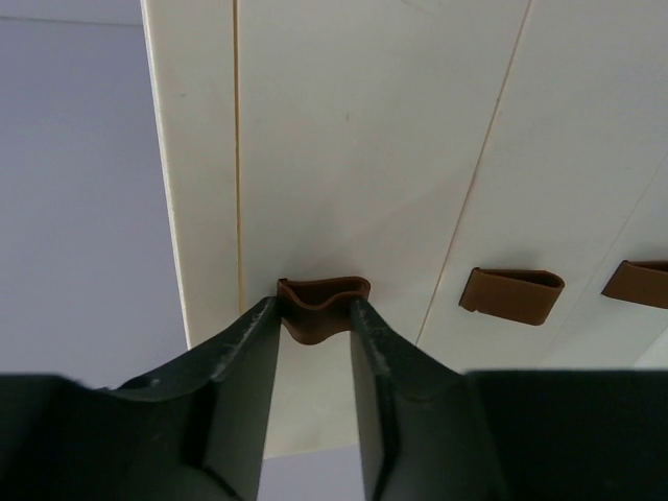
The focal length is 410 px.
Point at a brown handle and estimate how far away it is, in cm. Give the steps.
Pixel: (324, 290)
Opposite edges: (323, 279), (325, 339)
Size in pixels = √((325 - 323)² + (339 - 279)²) = 60 px
True size ≈ 2.3 cm
Distance = focal length × true size / size in pixels = 410 × 2.3 / 60 = 15.7 cm
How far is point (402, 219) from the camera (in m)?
0.139
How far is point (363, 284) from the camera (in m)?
0.150
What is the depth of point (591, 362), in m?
0.224
